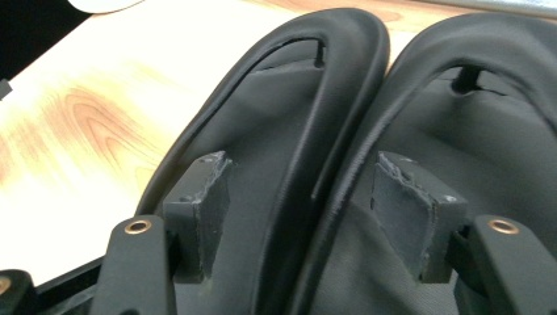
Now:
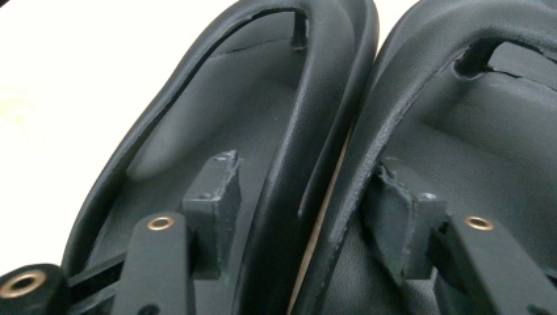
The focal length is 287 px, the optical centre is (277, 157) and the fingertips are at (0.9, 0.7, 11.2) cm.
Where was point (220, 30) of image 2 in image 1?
[257, 54]
